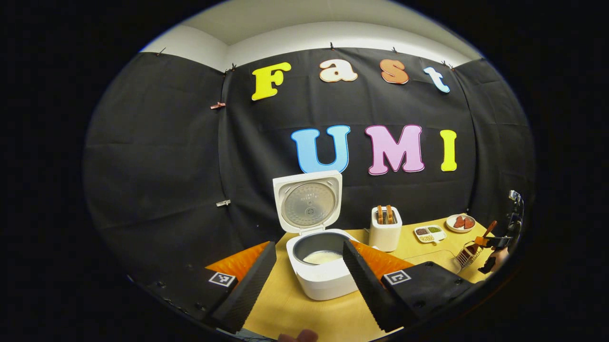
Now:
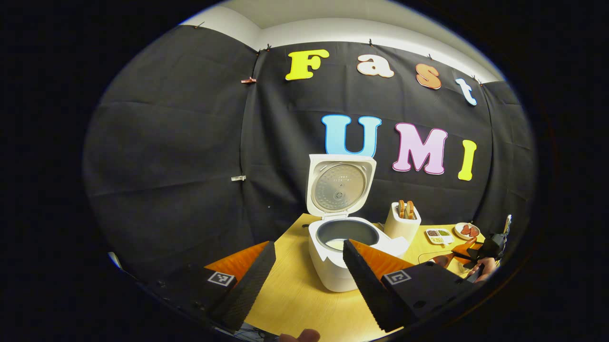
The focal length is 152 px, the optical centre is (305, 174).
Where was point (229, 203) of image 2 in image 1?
[219, 226]
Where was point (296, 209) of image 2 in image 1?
hidden
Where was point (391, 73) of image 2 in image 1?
[354, 75]
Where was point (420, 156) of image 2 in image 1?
[396, 156]
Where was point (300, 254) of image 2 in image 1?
[284, 268]
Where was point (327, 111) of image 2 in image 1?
[295, 127]
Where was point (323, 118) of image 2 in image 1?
[293, 135]
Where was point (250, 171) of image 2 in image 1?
[233, 195]
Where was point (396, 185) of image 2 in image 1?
[375, 189]
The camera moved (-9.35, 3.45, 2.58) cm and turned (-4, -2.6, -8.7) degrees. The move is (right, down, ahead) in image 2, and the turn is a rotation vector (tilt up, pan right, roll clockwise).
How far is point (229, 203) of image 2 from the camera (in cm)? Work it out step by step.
Same point in image 1: (219, 226)
Lens distortion: too large to triangulate
Depth by eye: about 80.9 cm
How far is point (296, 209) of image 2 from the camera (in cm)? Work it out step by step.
Same point in image 1: hidden, so can't triangulate
Depth by eye: about 95.2 cm
